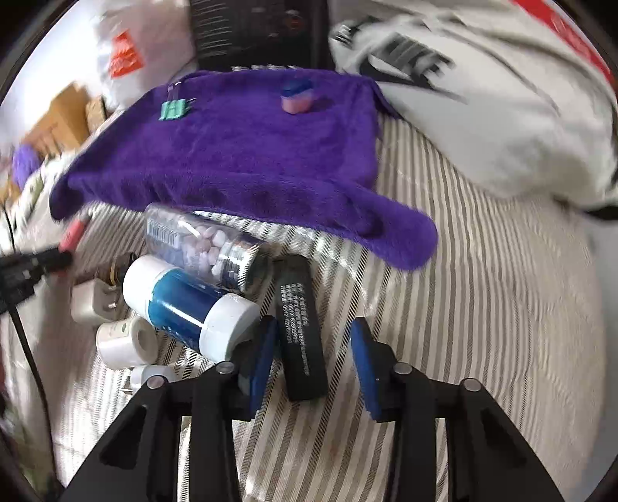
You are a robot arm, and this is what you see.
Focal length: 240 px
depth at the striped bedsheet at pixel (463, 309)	0.130 meters
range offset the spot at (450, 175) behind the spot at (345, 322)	0.060 meters
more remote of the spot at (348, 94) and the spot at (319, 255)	the spot at (348, 94)
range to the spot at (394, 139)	0.207 meters
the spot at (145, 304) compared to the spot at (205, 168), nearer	the spot at (145, 304)
